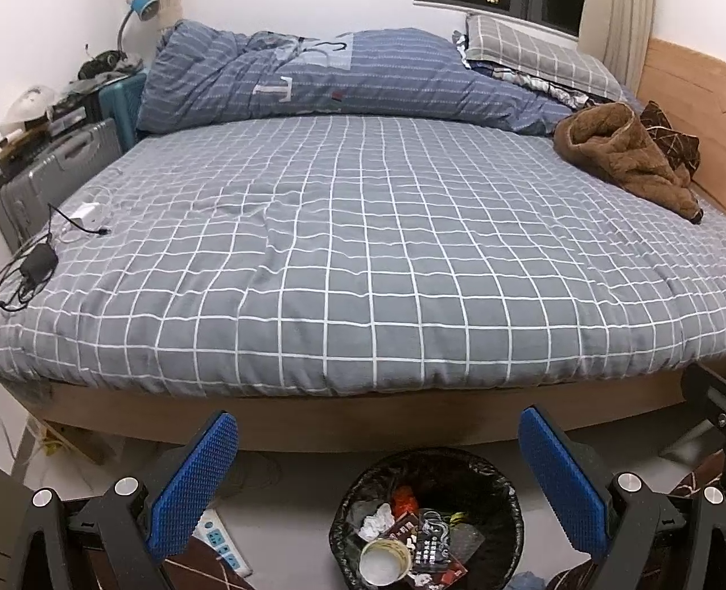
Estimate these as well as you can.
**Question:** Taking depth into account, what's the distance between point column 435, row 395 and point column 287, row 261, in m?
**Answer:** 0.238 m

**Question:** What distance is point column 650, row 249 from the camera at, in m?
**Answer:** 0.482 m

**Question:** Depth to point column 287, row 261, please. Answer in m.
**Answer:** 0.412 m

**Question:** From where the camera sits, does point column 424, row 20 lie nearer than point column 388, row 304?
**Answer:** no

